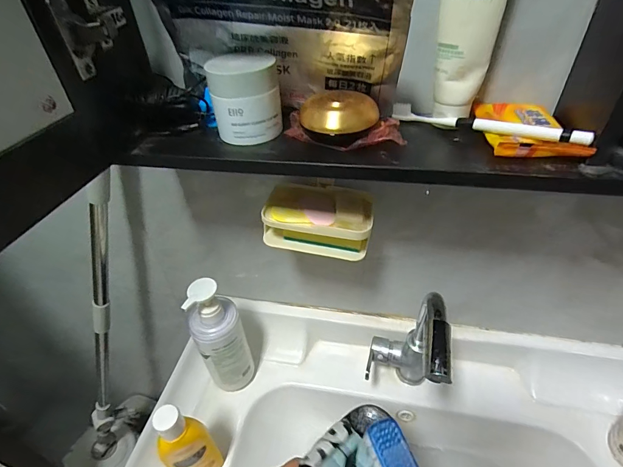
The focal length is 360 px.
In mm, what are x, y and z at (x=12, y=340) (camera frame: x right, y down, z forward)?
(-906, 325, 1072)

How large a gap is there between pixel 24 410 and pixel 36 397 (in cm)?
5.8

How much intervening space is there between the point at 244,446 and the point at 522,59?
25.36 inches

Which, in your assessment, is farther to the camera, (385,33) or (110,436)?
(110,436)

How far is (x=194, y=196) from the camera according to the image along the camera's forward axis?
0.57 metres

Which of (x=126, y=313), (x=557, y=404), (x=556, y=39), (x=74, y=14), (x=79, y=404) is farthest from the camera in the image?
(x=79, y=404)

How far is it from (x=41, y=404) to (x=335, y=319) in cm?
132.2

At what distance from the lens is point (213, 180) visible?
0.55 metres

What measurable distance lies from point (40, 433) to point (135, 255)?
4.036 ft

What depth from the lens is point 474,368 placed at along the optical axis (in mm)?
623

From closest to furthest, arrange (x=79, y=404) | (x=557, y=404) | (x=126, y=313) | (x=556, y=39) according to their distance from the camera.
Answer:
1. (x=556, y=39)
2. (x=557, y=404)
3. (x=126, y=313)
4. (x=79, y=404)

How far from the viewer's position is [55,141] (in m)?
0.29

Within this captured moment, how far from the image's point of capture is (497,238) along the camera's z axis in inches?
21.20

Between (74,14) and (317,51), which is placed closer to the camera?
(74,14)

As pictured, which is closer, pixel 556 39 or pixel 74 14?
pixel 74 14

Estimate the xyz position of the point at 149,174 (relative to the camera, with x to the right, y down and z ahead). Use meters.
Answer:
(-0.243, -0.089, 0.535)

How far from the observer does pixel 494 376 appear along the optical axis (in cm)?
62.0

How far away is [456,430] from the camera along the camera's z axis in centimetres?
63.6

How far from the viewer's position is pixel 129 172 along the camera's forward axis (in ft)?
1.78

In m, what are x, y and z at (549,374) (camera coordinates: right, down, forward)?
(0.393, 0.233, 0.608)

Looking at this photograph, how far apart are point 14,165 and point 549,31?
1.555 feet

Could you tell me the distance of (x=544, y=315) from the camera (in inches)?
23.49

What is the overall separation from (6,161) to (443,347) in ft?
1.40
